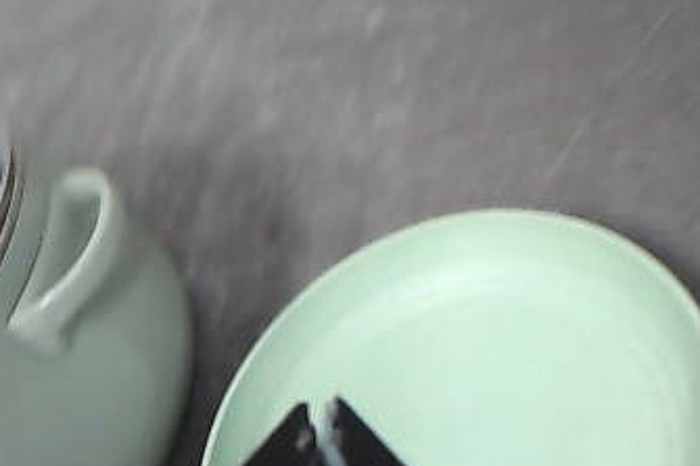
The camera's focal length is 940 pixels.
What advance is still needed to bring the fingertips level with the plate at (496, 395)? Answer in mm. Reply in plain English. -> The along-axis distance from the fingertips to the plate at (496, 395) works out to 195 mm.
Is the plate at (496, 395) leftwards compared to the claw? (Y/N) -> N.
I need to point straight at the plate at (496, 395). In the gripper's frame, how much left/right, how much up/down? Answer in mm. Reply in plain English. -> To line the gripper up with the plate at (496, 395) in its own frame, it should move 66 mm to the right and 110 mm down.
